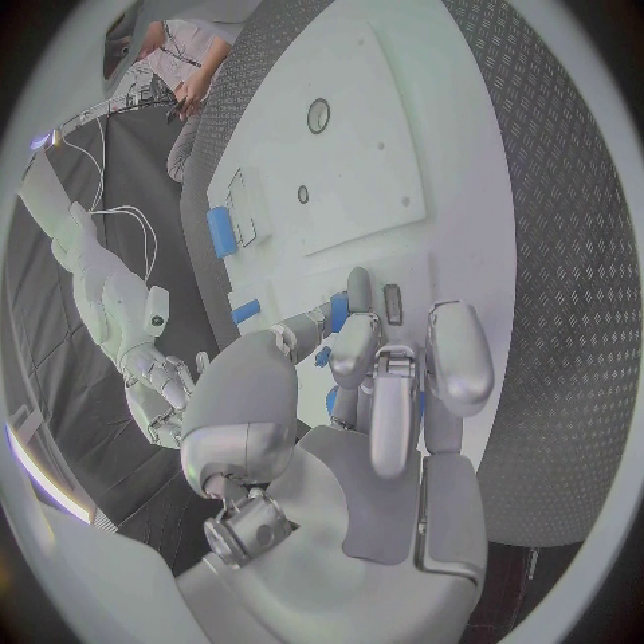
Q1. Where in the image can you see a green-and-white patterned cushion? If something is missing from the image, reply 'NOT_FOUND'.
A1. NOT_FOUND

